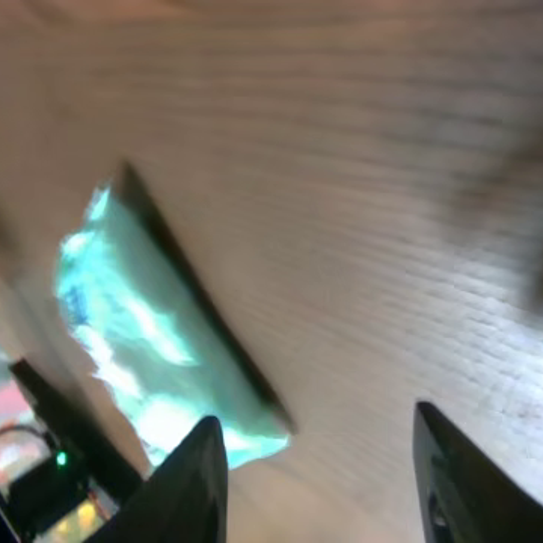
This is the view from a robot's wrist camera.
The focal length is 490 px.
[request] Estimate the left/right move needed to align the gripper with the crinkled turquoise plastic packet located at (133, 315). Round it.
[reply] 7 cm to the left.
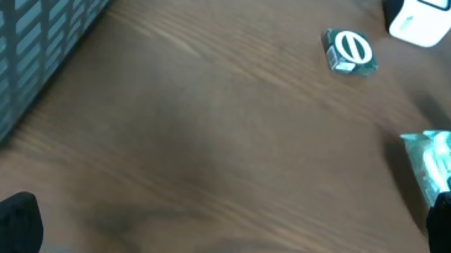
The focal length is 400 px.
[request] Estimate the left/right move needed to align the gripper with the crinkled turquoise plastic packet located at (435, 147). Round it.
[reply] 20 cm to the right.
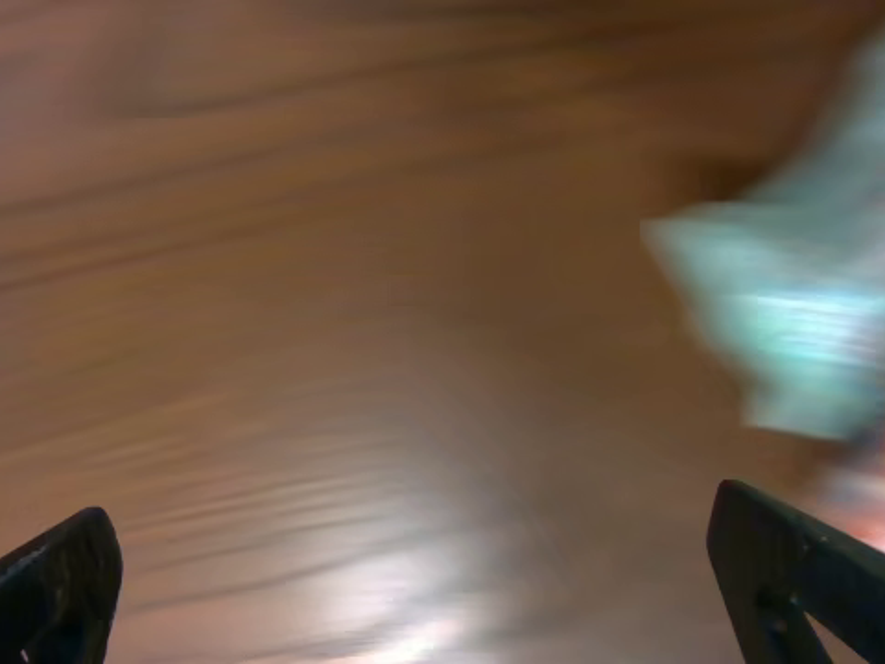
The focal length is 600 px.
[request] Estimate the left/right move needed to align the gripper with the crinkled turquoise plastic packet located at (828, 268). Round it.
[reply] 14 cm to the right.
